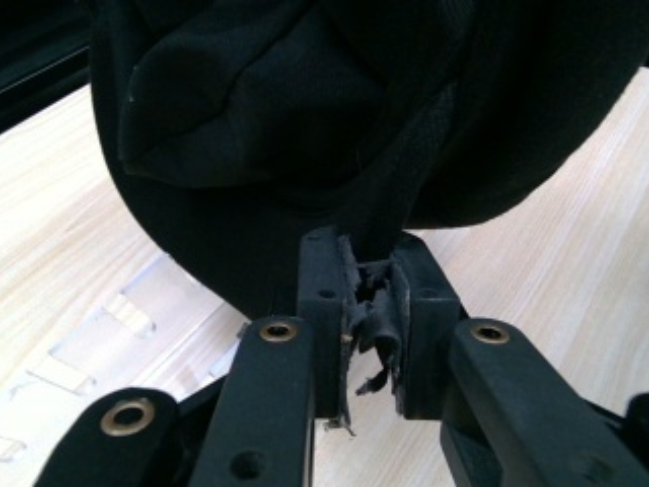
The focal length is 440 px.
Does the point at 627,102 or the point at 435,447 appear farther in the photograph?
the point at 627,102

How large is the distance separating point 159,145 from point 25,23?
1128 millimetres

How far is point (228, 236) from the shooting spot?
7.24 inches

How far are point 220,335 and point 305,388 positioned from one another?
0.21m

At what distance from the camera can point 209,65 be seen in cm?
13.5

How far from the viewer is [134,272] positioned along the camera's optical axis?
30.2cm

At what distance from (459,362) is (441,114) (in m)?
0.06

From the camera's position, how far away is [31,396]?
193 millimetres

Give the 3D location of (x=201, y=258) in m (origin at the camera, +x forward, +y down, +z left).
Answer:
(0.195, 0.007, 0.054)

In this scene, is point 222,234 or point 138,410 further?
point 222,234

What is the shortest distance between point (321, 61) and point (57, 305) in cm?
25.8

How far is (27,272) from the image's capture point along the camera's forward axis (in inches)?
12.18

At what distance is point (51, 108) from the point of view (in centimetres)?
43.7

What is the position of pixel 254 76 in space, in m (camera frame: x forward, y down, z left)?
(0.128, -0.049, 0.020)

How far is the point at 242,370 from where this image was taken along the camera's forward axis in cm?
6.4

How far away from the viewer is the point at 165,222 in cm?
19.7

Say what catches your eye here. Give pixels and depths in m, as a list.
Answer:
- black cloth [299,100]: 0.129 m

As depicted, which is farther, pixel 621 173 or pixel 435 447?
pixel 621 173
